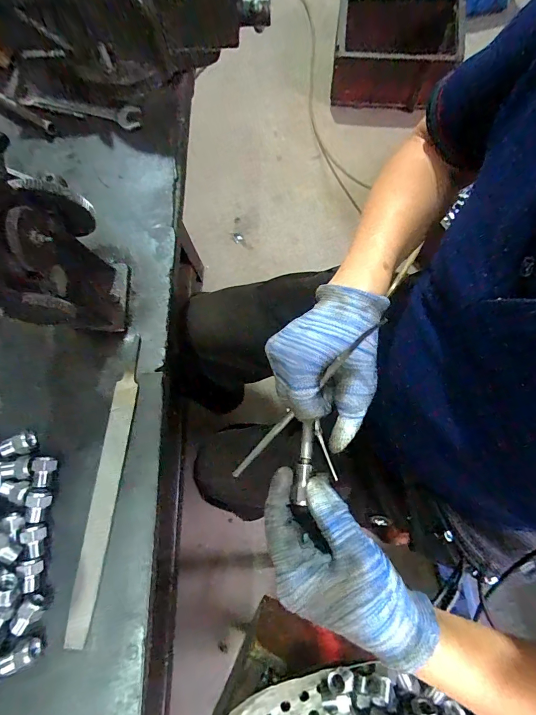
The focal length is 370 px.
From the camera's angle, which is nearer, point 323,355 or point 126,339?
point 323,355

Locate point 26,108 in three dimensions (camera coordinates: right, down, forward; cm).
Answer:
(-32.0, -33.1, 48.8)

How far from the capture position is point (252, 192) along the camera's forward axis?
1.134m

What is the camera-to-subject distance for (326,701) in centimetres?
36.1

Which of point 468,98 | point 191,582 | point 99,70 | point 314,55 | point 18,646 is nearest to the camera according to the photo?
point 468,98

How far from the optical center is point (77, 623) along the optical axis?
347 mm

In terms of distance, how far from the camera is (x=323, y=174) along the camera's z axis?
1.147 meters

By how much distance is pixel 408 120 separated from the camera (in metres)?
1.161

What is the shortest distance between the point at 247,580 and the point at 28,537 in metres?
0.682

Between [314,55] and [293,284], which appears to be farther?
[314,55]

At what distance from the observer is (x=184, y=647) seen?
33.29 inches

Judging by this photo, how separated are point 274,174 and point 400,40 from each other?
628mm

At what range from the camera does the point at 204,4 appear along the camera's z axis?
430mm

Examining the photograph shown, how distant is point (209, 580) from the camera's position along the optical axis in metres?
0.884

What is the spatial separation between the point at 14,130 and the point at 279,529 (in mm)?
591

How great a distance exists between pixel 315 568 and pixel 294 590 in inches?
0.74

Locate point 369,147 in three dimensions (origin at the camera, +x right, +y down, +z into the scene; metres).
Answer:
(0.315, -0.650, 1.137)

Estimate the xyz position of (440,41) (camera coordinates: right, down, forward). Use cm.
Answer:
(59.4, -108.5, 126.3)

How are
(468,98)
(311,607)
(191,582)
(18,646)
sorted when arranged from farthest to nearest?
1. (191,582)
2. (18,646)
3. (468,98)
4. (311,607)

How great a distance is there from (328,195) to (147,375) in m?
0.944

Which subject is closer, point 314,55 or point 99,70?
point 99,70

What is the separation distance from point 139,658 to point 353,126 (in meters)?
1.372

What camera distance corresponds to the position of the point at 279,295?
1.777 ft
